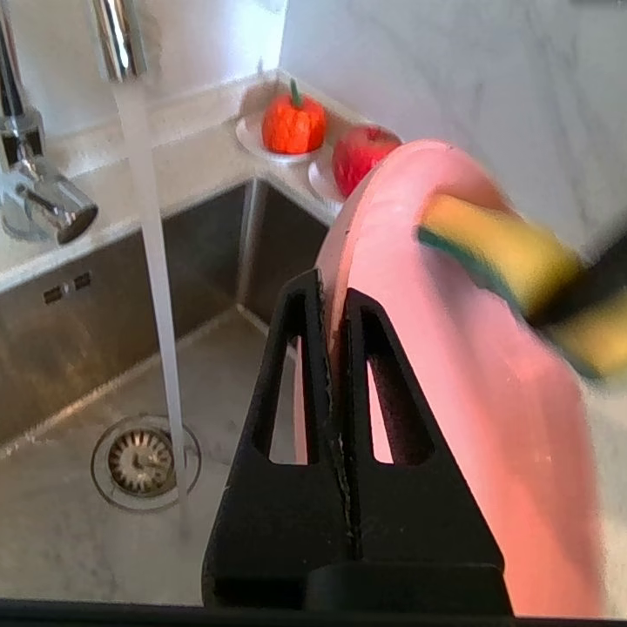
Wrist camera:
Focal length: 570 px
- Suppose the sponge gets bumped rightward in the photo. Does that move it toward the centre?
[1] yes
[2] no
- [2]
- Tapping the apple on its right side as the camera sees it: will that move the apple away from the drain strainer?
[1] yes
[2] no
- [2]
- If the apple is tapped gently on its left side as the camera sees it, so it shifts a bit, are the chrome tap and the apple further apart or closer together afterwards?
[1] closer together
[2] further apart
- [2]
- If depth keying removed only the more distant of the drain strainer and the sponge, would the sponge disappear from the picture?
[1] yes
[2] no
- [2]
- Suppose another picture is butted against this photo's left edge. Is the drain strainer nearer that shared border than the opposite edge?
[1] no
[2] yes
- [2]
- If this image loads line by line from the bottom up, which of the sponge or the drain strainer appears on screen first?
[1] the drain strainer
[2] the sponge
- [1]
